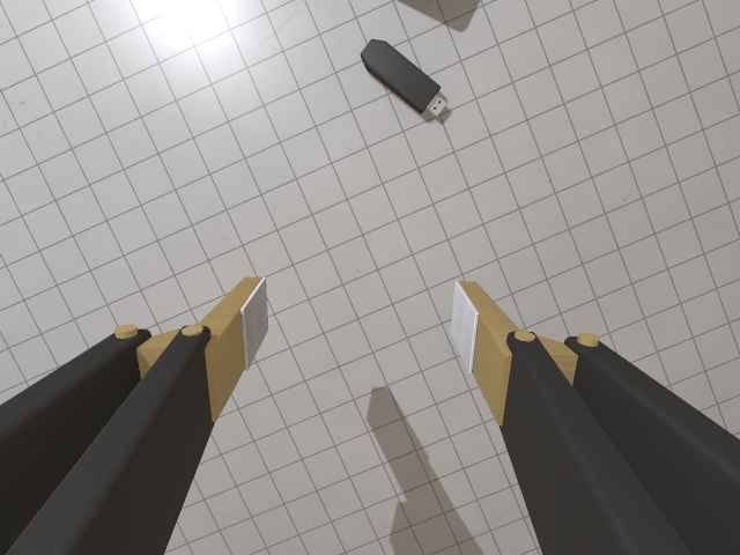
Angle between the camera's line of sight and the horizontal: 84°
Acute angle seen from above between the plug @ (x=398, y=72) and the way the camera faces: 56°
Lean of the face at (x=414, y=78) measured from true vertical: 89°
